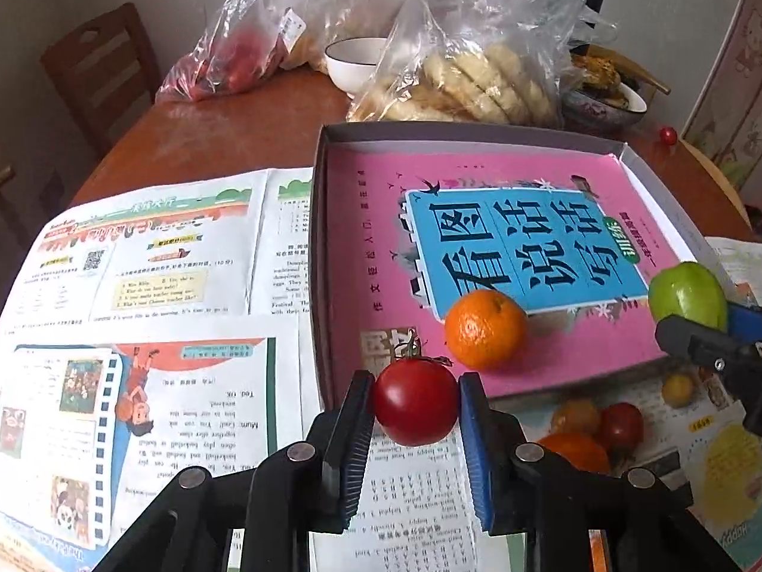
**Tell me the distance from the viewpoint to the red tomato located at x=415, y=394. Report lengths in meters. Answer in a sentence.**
The red tomato located at x=415, y=394 is at a depth of 0.109 meters.

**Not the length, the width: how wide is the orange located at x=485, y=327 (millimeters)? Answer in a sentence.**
Width-wise, the orange located at x=485, y=327 comes in at 37 millimeters.

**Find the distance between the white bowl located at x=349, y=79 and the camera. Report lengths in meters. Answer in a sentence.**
The white bowl located at x=349, y=79 lies at roughly 0.338 meters from the camera.

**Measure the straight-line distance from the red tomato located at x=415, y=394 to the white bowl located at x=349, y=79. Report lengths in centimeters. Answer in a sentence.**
The 3D distance between the red tomato located at x=415, y=394 and the white bowl located at x=349, y=79 comes to 34.7 centimeters.

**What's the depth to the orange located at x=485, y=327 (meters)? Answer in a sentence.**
Along the camera's viewing axis, the orange located at x=485, y=327 is 0.166 meters out.

